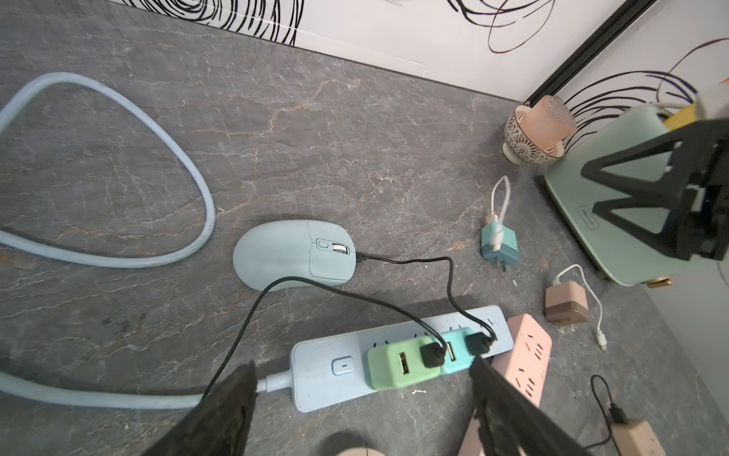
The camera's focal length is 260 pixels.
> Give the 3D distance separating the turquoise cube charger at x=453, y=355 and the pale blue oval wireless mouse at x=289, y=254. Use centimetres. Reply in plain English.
Close to 14.7 centimetres.
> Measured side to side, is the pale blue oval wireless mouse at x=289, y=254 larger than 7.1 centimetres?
No.
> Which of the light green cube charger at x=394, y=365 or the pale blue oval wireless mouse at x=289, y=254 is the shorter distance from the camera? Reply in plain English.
The light green cube charger is in front.
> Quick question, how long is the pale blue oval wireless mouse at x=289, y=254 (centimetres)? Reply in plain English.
I make the pale blue oval wireless mouse at x=289, y=254 about 11.0 centimetres.
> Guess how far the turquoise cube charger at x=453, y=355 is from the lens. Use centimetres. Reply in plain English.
19.0 centimetres.
